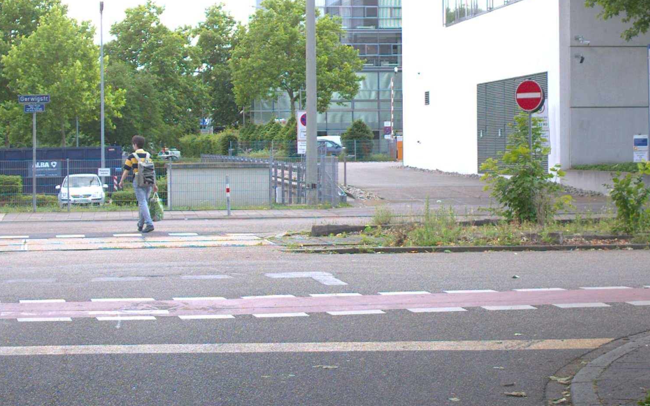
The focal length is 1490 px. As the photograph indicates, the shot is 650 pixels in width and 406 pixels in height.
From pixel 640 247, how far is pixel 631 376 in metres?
12.1

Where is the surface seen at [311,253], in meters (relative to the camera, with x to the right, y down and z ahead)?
(-0.19, 0.73, 21.64)

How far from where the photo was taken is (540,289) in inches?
623

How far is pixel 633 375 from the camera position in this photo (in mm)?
10256

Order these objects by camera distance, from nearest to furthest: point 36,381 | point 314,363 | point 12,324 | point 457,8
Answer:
point 36,381 → point 314,363 → point 12,324 → point 457,8

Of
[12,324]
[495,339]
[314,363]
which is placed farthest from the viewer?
[12,324]

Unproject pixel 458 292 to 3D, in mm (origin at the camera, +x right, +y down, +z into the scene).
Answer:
(1370, 919, 15373)

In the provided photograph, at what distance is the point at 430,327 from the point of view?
12.8m

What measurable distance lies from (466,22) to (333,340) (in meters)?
48.0

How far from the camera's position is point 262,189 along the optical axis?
140ft

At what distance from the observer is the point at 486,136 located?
56.4 meters

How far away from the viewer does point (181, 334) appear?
481 inches

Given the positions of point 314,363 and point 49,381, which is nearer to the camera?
point 49,381

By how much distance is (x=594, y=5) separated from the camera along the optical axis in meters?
45.7

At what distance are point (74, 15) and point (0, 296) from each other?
205 ft

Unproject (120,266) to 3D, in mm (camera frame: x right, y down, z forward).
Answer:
(-2638, 810, 19217)

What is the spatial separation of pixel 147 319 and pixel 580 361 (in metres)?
4.22

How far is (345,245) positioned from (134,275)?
6621mm

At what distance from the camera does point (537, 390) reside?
969 cm

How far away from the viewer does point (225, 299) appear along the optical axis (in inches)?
590

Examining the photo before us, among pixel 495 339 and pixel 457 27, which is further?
pixel 457 27

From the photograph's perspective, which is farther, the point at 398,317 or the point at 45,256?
the point at 45,256

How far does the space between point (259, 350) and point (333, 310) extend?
2832mm
